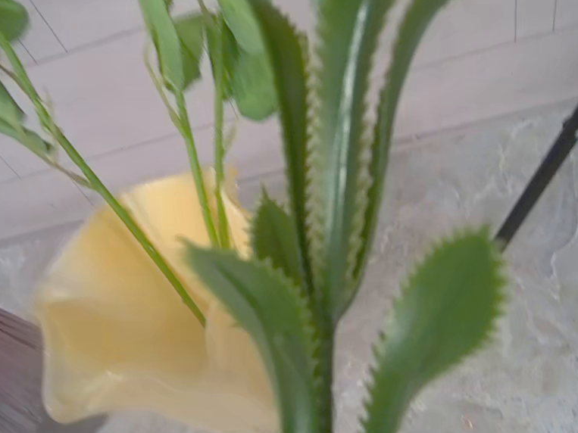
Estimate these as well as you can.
1. Which has the larger distance to the camera, the spot at 107,241 or the spot at 536,430?
a: the spot at 536,430 b: the spot at 107,241
a
2. Distance of the spot at 470,206 from the lens?
a: 13.7 in b: 20.1 in c: 29.5 in d: 9.3 in
b
3. Is it the case that the spot at 119,300 is closer to the camera than the spot at 537,87?
a: No b: Yes
b
4. In this image, is the spot at 169,425 over 30 in away from the camera?
a: Yes b: No
b
5. Give me the depth of the spot at 541,64.
a: 6.8 in b: 20.9 in c: 11.9 in d: 36.7 in
b
